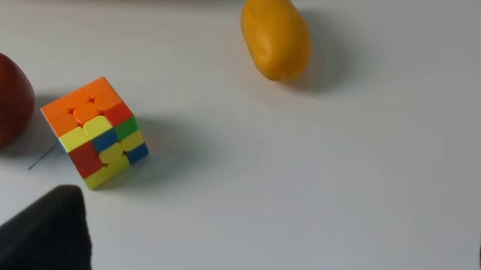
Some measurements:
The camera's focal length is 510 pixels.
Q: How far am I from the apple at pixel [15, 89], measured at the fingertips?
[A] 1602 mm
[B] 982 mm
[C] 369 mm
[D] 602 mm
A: [C]
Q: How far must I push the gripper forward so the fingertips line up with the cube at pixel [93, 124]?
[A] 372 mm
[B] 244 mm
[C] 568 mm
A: [B]
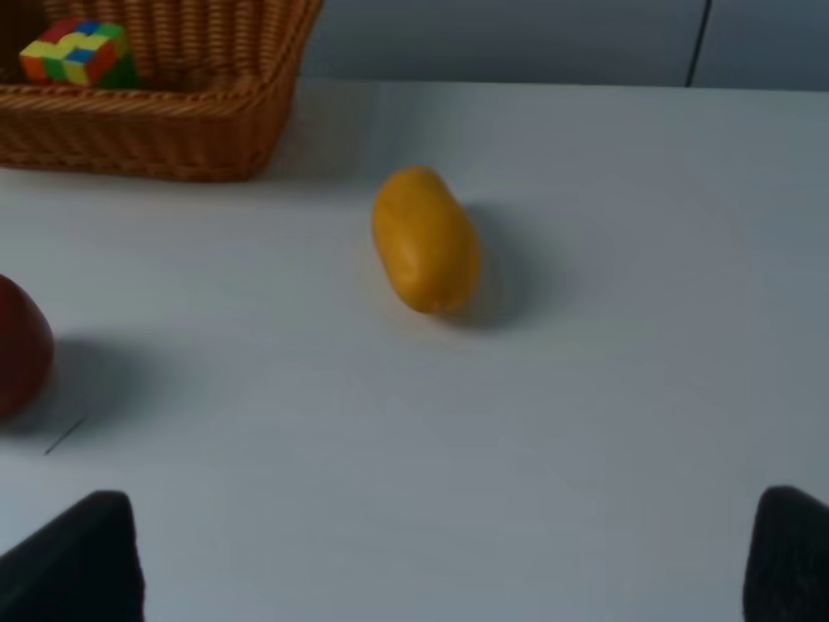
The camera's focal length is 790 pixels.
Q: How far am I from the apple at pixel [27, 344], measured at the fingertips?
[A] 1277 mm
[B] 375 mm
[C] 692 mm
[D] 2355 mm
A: [B]
